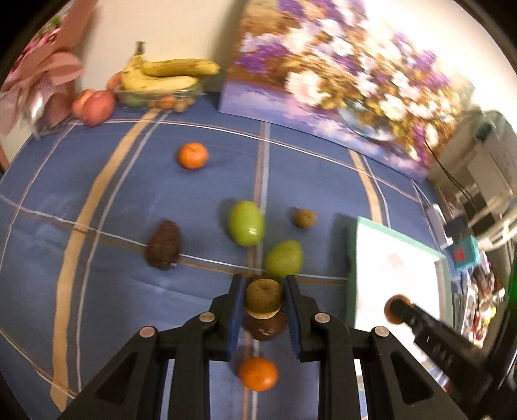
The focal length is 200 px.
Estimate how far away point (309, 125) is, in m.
0.363
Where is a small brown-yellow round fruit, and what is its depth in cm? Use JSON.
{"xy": [306, 217], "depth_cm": 24.6}
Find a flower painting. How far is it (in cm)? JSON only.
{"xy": [322, 69], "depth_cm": 26.8}
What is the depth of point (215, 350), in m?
0.065
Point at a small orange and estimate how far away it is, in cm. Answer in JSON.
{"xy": [257, 372], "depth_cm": 14.4}
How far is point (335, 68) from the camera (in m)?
0.263
